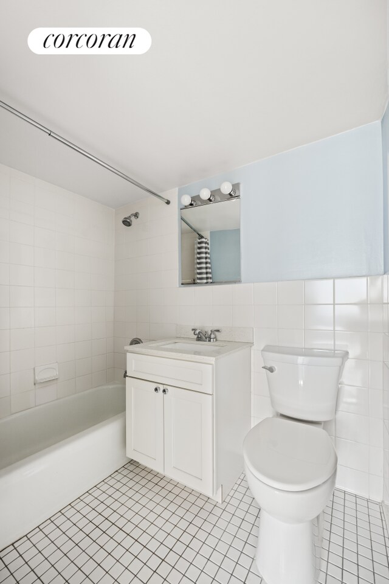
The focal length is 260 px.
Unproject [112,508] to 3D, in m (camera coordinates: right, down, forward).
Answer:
(-0.45, 1.18, 1.41)

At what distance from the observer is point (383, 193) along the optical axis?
1.39 meters

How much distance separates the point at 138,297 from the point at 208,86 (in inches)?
69.4

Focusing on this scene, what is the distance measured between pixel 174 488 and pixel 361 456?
1107 millimetres

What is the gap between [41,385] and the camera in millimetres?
2084

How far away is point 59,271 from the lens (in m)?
2.23

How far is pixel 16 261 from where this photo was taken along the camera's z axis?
1.93 metres

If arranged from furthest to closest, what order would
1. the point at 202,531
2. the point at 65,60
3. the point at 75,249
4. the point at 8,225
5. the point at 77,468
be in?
the point at 75,249 > the point at 8,225 > the point at 77,468 > the point at 202,531 > the point at 65,60

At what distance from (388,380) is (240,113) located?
62.0 inches

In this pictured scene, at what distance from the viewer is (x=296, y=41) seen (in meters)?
1.00

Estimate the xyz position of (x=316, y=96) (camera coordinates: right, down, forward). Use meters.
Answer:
(0.60, -0.96, 1.27)

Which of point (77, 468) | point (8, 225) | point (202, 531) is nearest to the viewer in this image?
point (202, 531)

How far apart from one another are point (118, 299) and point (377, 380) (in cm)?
225

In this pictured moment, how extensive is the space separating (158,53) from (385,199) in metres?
1.30

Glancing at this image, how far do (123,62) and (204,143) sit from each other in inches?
26.4

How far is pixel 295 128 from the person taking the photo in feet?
4.91

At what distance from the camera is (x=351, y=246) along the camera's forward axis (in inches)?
58.9

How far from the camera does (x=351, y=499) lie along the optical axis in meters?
1.45

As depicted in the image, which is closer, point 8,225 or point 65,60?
point 65,60

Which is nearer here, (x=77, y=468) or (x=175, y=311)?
(x=77, y=468)

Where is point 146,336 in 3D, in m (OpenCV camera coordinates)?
(-0.45, 0.42, 2.44)

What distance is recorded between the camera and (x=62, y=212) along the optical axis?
89.4 inches

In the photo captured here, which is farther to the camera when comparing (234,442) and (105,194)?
(105,194)
